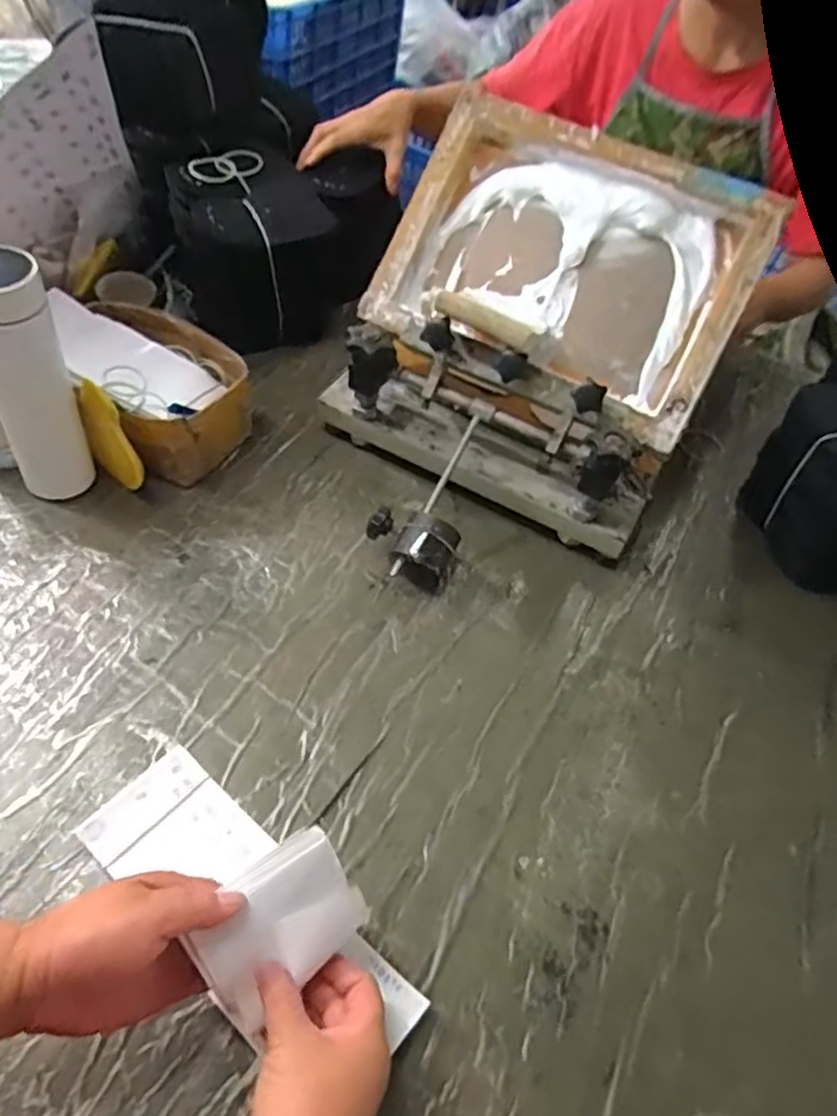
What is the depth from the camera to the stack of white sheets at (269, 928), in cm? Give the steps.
Opposite edges: (340, 862), (211, 992)
True size across the line of sight ~ 11.1 cm
Apparent size = sqrt((340 - 211)**2 + (992 - 862)**2) = 183 px
Focal length ~ 690 px
Depth = focal length * true size / apparent size = 690 * 11.1 / 183 = 41.9 cm
